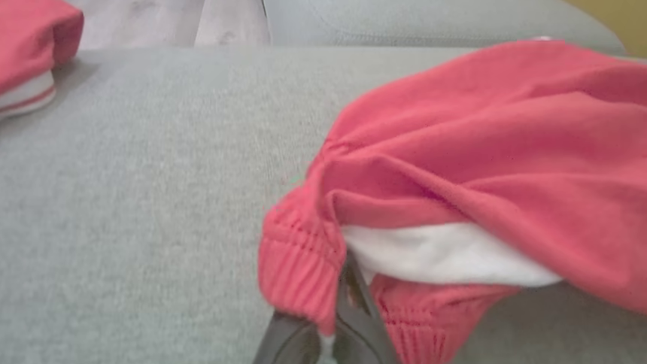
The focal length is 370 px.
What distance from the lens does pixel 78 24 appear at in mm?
284

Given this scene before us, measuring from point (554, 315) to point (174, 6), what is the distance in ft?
6.447

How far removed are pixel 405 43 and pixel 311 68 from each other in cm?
29.8

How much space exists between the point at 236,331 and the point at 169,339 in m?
0.022

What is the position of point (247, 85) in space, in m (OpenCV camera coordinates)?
(-0.052, -0.066, 0.264)

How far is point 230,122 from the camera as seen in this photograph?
22.0 cm

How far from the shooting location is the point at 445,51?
1.175ft

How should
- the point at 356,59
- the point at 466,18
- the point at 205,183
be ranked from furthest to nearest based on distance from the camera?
the point at 466,18, the point at 356,59, the point at 205,183

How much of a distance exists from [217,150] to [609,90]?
21.9 centimetres

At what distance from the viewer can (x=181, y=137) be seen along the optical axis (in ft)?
0.677

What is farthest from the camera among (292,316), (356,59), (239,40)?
(239,40)

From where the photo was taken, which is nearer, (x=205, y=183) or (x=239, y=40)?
(x=205, y=183)

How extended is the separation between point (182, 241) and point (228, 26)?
5.175 ft

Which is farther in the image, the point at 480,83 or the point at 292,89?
the point at 292,89

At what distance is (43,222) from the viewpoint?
153 mm

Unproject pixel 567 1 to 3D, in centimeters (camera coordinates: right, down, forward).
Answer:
(52.1, -38.4, 81.6)

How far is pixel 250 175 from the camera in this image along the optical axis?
0.601 feet

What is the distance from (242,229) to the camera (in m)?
0.156

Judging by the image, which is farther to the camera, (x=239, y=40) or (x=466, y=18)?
(x=239, y=40)

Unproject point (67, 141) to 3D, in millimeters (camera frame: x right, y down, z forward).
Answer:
(-138, -22, 200)

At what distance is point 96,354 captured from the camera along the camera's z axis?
0.112 metres

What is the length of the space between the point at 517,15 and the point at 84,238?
2.218ft

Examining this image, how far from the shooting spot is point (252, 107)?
23.7cm
